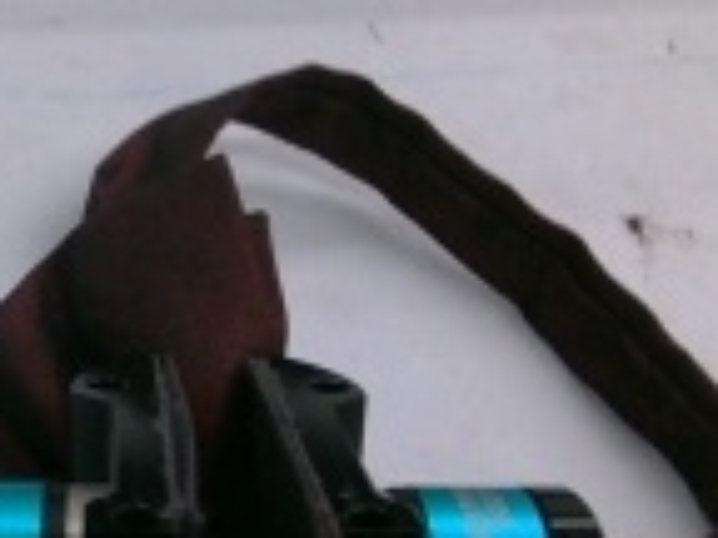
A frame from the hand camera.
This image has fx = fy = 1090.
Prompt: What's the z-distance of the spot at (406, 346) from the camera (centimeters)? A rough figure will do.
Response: 16cm.

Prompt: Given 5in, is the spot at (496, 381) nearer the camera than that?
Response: No.

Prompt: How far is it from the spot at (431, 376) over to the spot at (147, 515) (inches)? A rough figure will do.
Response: 3in.

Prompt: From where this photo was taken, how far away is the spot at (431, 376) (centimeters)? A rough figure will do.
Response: 16cm.

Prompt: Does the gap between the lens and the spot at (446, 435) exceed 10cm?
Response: Yes.

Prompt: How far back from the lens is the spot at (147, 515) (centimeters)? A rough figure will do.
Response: 8cm.

